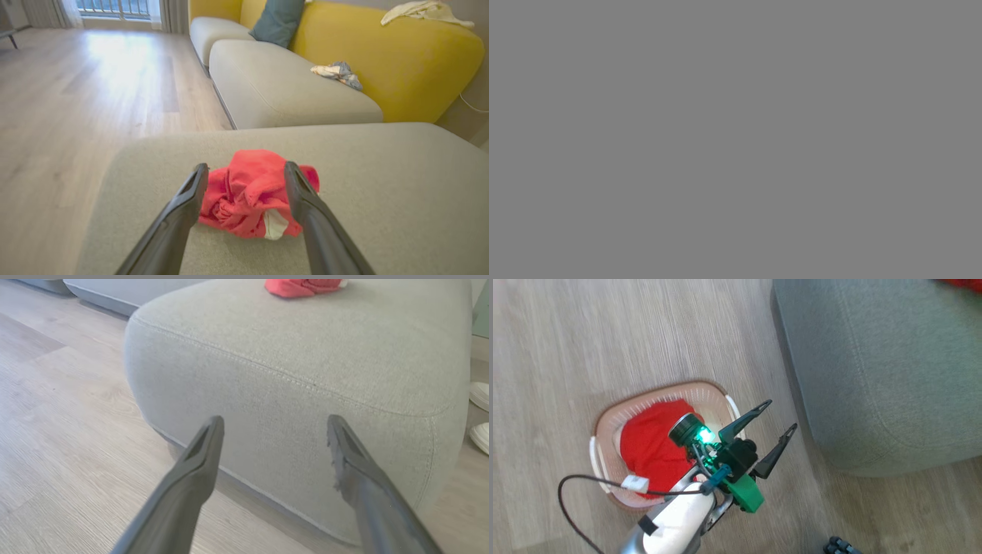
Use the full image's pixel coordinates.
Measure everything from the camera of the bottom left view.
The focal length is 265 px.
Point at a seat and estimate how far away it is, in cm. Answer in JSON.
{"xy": [317, 366], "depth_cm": 32.0}
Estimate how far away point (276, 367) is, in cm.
32.8
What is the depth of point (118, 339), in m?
1.08
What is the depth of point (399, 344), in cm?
35.0
